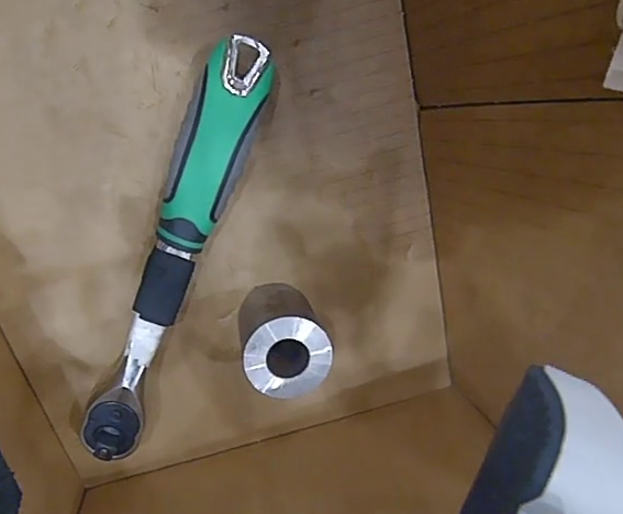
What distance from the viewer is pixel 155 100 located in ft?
0.772

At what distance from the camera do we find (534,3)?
15.7 centimetres

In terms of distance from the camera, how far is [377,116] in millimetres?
253

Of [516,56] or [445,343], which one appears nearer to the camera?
[516,56]

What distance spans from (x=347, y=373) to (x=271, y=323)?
0.083 meters

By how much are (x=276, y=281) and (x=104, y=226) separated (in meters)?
0.084

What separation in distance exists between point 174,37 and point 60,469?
212 millimetres

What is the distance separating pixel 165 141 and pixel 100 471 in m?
0.175

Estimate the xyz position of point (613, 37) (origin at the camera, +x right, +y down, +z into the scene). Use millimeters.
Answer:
(67, -48, 131)

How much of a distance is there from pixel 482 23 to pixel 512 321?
0.106 m

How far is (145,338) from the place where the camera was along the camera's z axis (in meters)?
0.238

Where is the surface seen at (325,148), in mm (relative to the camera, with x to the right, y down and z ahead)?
(4, -46, 253)

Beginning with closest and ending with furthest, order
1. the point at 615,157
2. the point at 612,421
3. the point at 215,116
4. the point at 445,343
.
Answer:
the point at 612,421 < the point at 615,157 < the point at 215,116 < the point at 445,343

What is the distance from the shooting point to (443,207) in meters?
0.252

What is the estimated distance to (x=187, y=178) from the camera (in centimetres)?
22.3

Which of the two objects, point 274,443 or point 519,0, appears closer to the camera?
point 519,0

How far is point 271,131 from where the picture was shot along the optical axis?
0.247m

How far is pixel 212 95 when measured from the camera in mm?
217

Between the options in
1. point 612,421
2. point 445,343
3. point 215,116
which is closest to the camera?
point 612,421

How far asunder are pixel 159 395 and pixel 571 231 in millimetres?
202

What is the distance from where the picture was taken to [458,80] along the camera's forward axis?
212mm

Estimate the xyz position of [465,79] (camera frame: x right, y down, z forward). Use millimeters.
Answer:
(53, -61, 206)

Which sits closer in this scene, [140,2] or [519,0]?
[519,0]
